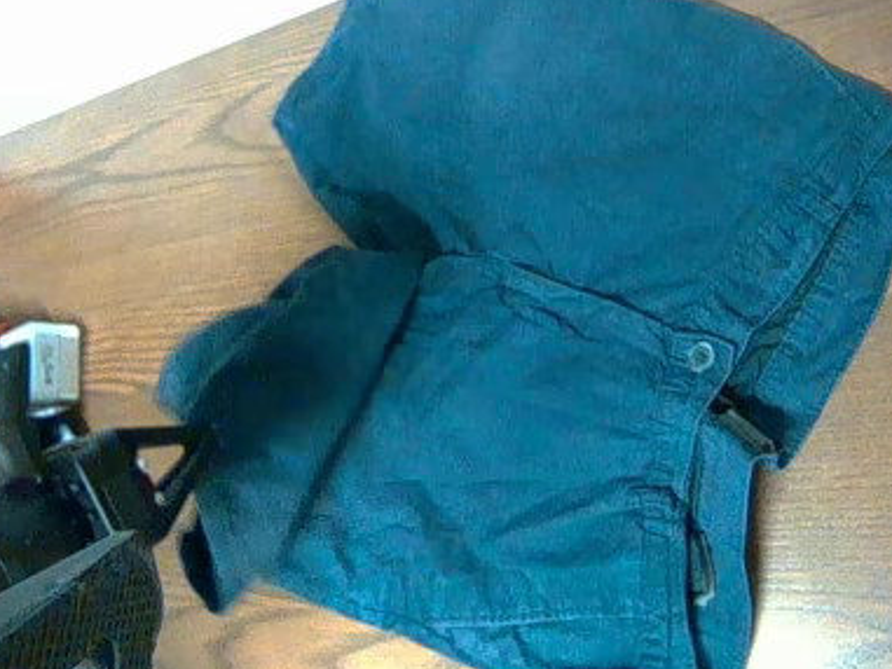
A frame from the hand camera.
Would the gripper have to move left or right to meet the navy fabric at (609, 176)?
right

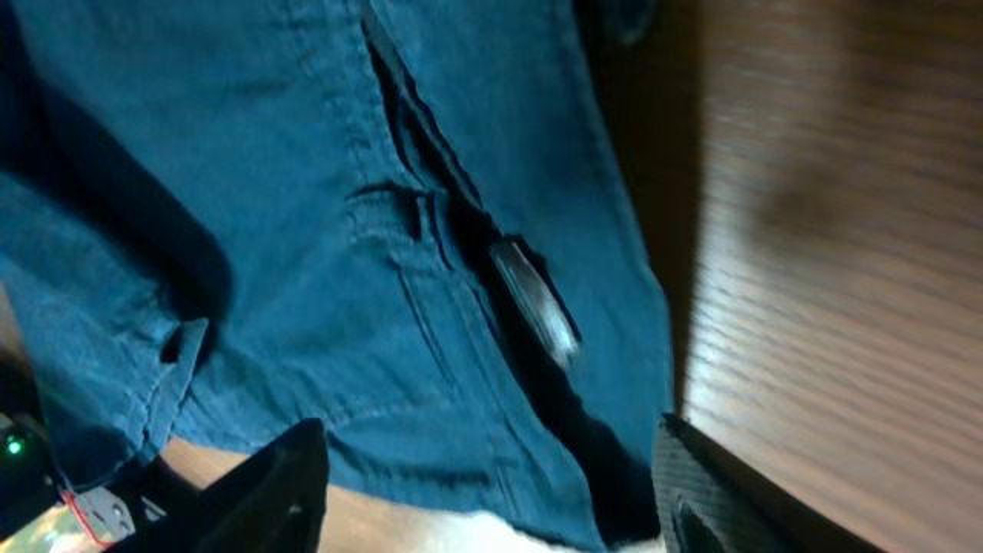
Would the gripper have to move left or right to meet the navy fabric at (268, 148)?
left

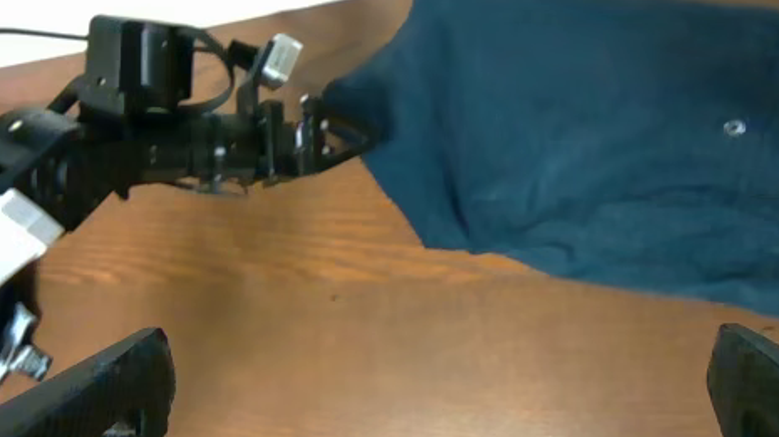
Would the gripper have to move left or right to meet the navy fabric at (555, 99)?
right

